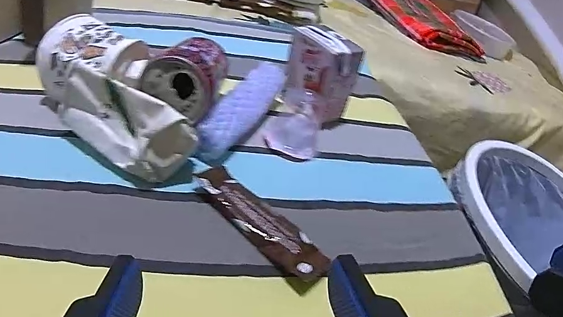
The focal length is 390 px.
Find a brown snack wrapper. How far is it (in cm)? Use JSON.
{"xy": [260, 219], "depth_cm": 21.6}
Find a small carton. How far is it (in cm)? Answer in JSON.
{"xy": [322, 72], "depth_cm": 29.0}
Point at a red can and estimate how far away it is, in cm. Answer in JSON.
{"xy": [189, 75], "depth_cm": 23.7}
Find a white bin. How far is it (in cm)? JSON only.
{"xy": [481, 223], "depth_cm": 26.2}
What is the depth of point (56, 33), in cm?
25.1
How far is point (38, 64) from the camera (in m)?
0.251
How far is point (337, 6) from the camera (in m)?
0.922
